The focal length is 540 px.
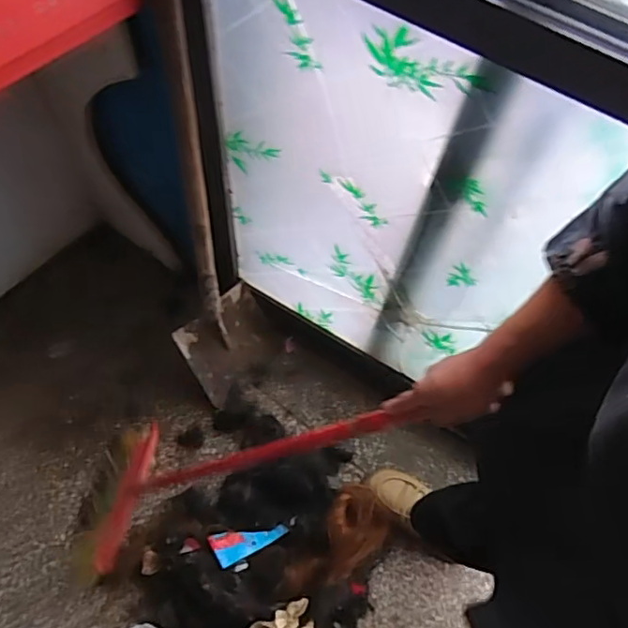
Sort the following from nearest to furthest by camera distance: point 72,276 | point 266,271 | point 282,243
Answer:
point 282,243, point 266,271, point 72,276

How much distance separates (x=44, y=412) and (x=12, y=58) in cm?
84.0

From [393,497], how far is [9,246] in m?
0.953

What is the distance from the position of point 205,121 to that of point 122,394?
0.638 meters

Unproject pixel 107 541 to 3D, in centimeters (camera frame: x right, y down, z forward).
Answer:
(-36.5, 40.2, 100.3)

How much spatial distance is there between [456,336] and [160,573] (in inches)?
27.26

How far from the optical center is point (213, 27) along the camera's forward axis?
0.688 metres

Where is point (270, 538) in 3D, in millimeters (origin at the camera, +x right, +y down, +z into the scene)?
(-79, 413, 1028)

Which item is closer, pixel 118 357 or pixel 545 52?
pixel 545 52

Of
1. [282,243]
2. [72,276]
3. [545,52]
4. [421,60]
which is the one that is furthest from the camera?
[72,276]

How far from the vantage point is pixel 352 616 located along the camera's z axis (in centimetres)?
102.1

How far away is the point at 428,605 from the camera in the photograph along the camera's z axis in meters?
1.046

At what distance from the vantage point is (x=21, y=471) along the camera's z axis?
111.8cm

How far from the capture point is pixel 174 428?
1164 mm

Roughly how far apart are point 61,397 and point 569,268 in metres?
1.096

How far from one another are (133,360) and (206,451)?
268 mm

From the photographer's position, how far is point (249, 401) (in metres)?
1.194

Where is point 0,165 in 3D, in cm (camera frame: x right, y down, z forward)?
(-56.4, -26.9, 99.6)

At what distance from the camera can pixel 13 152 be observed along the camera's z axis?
980 mm

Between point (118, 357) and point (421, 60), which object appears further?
point (118, 357)

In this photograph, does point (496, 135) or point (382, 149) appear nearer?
point (496, 135)

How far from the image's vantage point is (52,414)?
117.3cm

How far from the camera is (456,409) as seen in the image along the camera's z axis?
51.8cm
